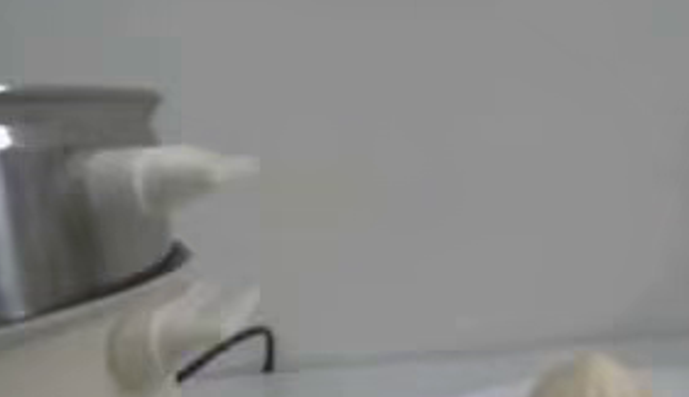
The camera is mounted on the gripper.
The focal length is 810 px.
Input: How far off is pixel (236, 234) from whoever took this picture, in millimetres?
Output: Somewhere near 648 mm.
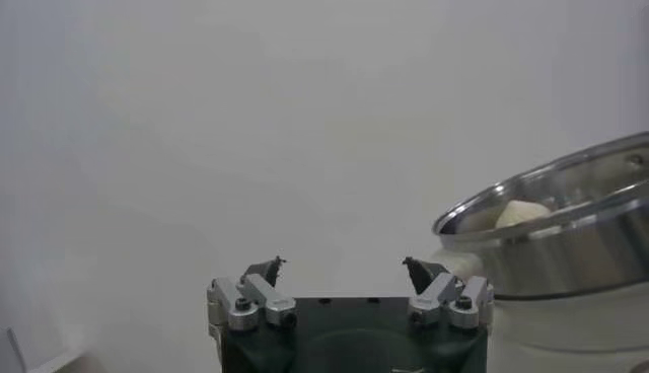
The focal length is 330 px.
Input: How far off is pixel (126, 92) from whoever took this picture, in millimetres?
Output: Somewhere near 632 mm.
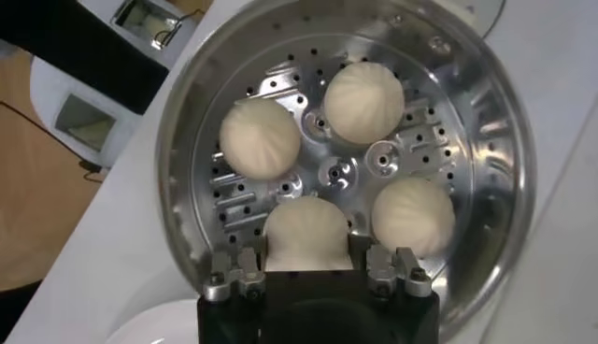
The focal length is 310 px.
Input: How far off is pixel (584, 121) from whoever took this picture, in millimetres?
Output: Somewhere near 483 mm.
